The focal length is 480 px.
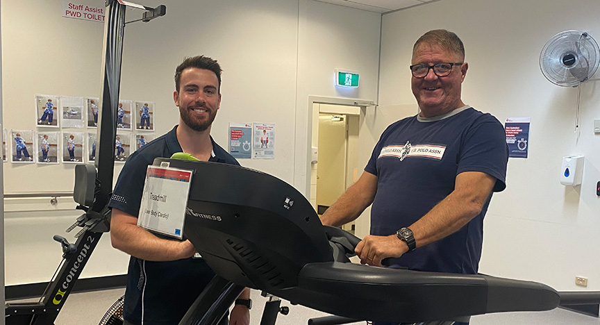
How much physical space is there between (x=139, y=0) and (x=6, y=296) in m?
2.93

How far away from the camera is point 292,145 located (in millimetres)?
5598

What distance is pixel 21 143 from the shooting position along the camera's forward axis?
4105 mm

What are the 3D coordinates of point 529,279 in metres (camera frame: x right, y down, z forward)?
(2.11, 1.08, 4.40)

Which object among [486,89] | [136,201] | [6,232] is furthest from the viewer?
[486,89]

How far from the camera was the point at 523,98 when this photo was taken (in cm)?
463

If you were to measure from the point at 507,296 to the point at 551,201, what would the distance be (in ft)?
12.3

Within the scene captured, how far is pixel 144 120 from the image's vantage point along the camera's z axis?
4.65m

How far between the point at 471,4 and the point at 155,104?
11.4 ft

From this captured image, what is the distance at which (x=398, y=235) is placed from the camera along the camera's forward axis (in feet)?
4.31

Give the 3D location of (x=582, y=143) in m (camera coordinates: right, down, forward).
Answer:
(2.47, -0.17, 4.18)

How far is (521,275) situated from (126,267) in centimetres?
384

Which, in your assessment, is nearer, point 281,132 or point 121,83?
point 121,83

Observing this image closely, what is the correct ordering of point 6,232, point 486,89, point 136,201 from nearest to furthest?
point 136,201 < point 6,232 < point 486,89

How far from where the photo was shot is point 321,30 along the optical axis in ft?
18.7

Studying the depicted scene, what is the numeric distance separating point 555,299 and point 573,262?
3.45m

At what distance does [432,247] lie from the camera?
1.62 m

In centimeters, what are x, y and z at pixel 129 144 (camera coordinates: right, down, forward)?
(-165, -18, 461)

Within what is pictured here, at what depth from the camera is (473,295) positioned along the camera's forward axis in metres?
1.05

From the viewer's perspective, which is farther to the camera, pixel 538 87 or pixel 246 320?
pixel 538 87

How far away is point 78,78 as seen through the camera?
4305 mm

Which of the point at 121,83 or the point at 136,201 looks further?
the point at 121,83

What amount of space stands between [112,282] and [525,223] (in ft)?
13.1
